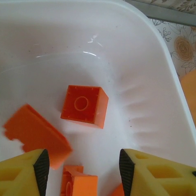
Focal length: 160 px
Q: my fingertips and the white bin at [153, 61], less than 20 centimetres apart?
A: yes
